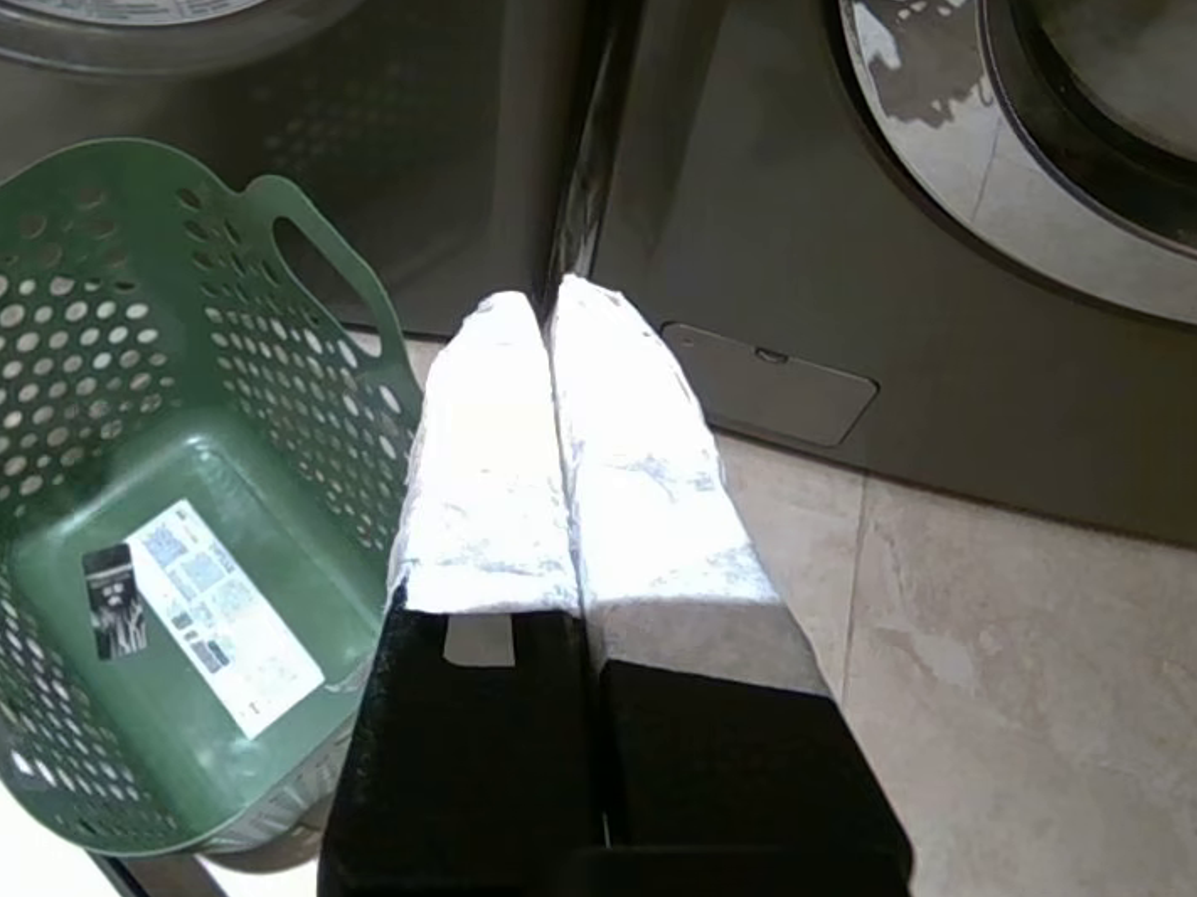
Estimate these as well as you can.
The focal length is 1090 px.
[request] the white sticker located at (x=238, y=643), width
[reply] about 2.8 inches
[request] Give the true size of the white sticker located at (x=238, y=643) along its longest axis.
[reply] about 7.5 inches
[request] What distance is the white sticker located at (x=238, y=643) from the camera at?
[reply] about 33.1 inches
